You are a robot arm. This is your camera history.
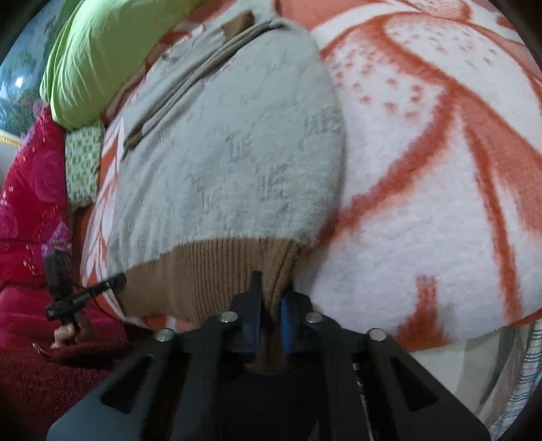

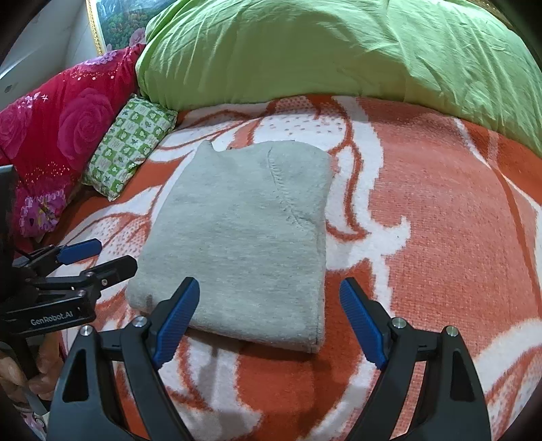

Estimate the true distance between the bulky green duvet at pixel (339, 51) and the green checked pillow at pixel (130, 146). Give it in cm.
58.3 cm
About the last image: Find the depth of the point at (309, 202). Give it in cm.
22.5 cm
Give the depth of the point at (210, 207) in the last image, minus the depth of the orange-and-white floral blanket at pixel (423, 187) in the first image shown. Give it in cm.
15.8 cm
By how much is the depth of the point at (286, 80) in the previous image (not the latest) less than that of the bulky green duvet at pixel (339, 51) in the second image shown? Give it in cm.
12.9 cm
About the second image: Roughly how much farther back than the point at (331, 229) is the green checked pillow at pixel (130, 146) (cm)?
22.6 cm
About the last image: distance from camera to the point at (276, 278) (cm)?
17.7 cm
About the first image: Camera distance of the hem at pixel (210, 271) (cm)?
13.8 cm
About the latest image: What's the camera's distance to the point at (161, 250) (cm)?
21.4 cm
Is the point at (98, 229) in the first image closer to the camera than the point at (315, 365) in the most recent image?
nope
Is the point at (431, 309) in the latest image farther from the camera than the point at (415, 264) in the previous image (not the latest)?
yep
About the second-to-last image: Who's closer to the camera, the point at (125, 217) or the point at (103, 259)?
the point at (125, 217)
